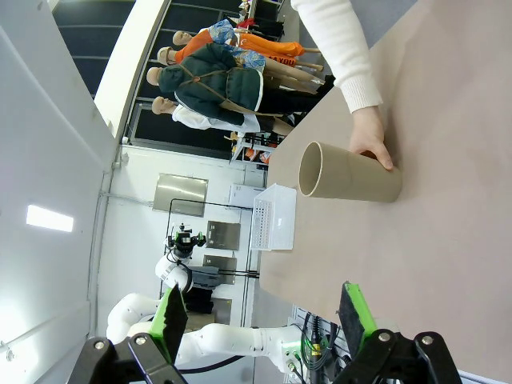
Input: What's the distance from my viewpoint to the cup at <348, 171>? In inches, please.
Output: 15.9 inches.
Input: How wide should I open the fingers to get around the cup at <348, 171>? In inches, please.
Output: 2.8 inches.
